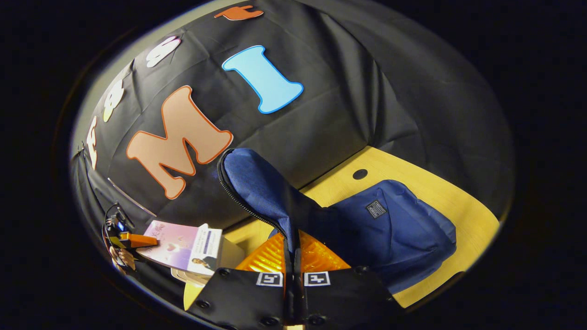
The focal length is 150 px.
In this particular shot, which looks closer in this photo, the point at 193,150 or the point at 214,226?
the point at 193,150

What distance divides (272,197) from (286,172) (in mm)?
377

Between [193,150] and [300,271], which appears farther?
[193,150]

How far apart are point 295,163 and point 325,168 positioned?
0.397 ft

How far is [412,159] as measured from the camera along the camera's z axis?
1.552 ft

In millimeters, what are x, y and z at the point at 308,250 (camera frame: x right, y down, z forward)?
(12, 76, 97)

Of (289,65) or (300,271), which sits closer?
(300,271)

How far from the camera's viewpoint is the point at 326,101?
43.6cm

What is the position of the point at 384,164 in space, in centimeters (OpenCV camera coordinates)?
(30.9, -0.3, 43.9)

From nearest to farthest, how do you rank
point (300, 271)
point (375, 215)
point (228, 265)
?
point (300, 271), point (375, 215), point (228, 265)

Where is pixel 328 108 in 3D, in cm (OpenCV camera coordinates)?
(11.4, -21.0, 44.6)

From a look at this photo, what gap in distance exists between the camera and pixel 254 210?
119 mm

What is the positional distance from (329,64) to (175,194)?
2.563 feet

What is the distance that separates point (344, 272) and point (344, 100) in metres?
0.53

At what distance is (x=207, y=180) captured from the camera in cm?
46.1

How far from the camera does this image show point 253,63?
35.6 centimetres

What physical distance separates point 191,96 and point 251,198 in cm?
46.7

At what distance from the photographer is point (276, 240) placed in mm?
112

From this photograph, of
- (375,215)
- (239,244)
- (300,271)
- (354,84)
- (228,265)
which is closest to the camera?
(300,271)

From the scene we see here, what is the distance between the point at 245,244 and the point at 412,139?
2.911 ft

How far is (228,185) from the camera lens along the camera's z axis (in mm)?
119

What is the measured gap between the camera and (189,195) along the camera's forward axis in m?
0.46

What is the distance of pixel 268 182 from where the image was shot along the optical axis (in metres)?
0.13
